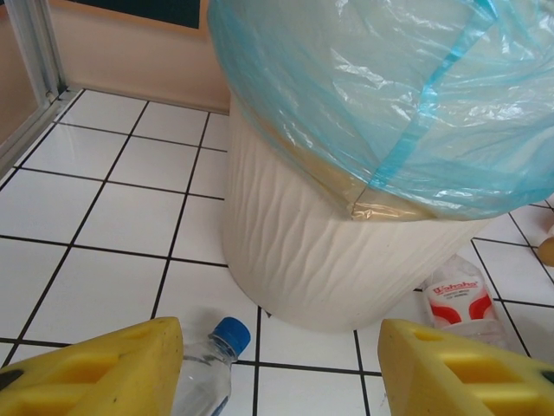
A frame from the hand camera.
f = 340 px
How far into the scene is the bin at (329, 251), counting from the camera? (Unit: centimeters) 23.5 cm
How much distance separates the camera from the spot at pixel (354, 85)? (Unit: centimeters) 14.5 cm
Is the distance from the camera to the spot at pixel (356, 120) greater than the distance to the spot at pixel (81, 58)? Reply YES or NO. NO
For this image, determine the depth of the spot at pixel (467, 141). (Unit: centimeters) 14.2 cm
Is the distance from the camera to the spot at pixel (460, 178) greater than the distance to the spot at pixel (319, 351)? Reply YES or NO. NO
